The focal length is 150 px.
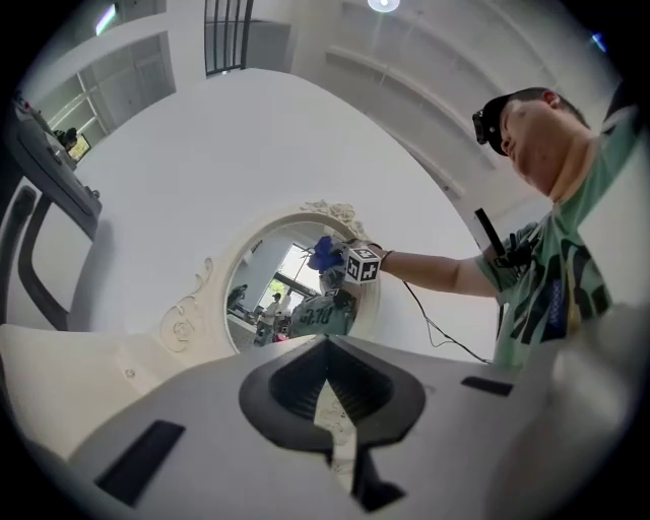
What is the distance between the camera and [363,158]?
0.81 metres

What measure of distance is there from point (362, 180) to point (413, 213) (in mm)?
358

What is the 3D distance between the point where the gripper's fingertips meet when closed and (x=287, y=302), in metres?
0.41

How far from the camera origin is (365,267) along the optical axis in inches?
14.69

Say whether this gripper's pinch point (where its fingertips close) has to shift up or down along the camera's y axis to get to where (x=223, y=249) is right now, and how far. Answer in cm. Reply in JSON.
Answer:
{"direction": "up", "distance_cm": 8.7}

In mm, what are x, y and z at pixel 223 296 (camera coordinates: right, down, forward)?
(-305, 110, 409)

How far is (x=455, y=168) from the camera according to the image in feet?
10.29

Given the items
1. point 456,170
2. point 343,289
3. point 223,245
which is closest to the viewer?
point 223,245

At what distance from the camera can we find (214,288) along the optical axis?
0.39 m

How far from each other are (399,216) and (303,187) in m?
0.50

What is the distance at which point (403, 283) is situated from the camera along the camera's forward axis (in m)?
0.62

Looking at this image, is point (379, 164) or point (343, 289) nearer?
point (343, 289)

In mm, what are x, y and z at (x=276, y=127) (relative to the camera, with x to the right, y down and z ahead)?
(-270, -745, 680)

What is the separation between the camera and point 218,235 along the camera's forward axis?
441 mm

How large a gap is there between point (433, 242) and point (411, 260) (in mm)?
554

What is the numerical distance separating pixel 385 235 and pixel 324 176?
0.39 meters

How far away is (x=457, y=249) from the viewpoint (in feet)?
2.86

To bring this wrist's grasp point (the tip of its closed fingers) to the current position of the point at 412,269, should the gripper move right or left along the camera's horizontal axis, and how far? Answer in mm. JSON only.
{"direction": "right", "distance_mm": 237}

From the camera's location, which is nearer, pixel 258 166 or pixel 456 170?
pixel 258 166

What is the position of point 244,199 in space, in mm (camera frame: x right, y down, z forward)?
(-295, -221, 502)

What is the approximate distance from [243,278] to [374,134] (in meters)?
1.39

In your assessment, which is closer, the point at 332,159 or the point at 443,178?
the point at 332,159

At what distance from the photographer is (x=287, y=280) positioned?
0.51 meters

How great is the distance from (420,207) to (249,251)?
981 mm

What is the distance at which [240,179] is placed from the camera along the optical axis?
20.46 inches

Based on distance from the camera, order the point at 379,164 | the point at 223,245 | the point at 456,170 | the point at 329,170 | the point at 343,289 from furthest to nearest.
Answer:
the point at 456,170
the point at 379,164
the point at 329,170
the point at 343,289
the point at 223,245

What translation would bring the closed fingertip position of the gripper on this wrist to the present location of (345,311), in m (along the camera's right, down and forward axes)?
(0.066, 0.129, 0.413)
